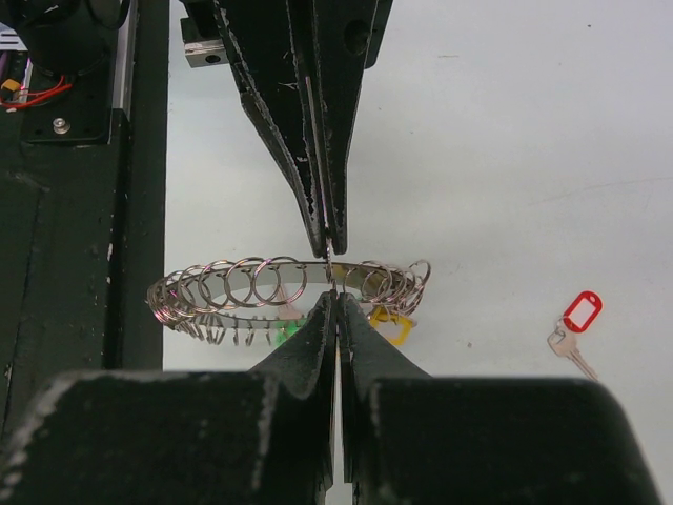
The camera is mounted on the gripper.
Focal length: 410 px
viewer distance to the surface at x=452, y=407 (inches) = 1.3
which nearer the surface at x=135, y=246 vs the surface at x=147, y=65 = surface at x=135, y=246
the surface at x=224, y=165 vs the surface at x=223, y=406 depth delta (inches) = 13.8
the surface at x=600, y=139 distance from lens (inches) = 18.3
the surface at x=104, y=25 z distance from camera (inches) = 14.7
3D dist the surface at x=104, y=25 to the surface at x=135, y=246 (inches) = 8.2
